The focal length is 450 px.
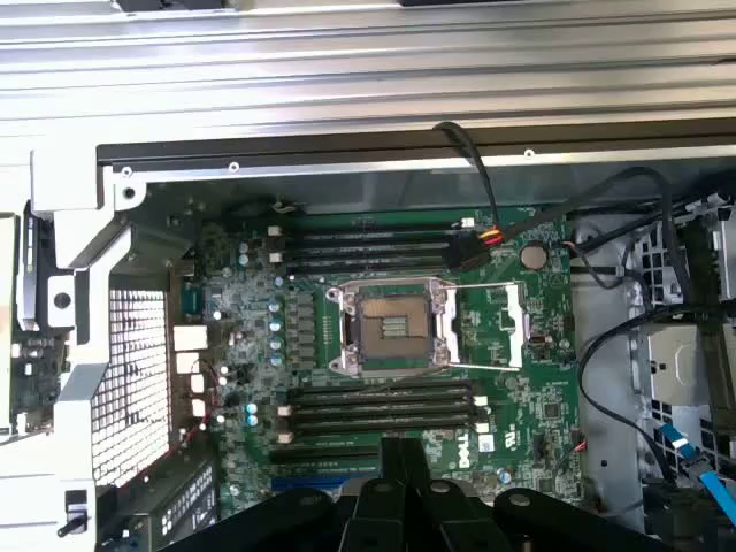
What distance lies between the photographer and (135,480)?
0.268 meters

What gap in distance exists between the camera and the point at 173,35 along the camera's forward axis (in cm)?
38.8

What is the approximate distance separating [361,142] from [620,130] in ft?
0.399

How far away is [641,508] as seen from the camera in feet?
1.166

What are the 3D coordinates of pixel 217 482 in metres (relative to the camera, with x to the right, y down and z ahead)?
(-0.117, 0.158, 0.353)

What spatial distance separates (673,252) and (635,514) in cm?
22.3

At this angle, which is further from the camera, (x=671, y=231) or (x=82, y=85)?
(x=82, y=85)

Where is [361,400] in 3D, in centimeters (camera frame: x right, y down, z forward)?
(-0.4, 9.4, 35.5)

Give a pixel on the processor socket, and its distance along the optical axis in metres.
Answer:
(391, 328), 0.357 metres

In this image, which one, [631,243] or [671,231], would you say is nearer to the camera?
[671,231]

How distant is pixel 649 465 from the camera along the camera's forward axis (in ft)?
1.165

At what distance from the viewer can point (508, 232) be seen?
0.769ft

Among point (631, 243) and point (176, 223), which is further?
point (631, 243)

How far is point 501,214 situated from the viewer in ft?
1.189

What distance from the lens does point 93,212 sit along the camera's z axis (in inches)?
8.30

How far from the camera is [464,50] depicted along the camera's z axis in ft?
1.276

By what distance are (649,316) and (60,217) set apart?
375 mm

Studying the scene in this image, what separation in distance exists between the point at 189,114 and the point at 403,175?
22.7 centimetres
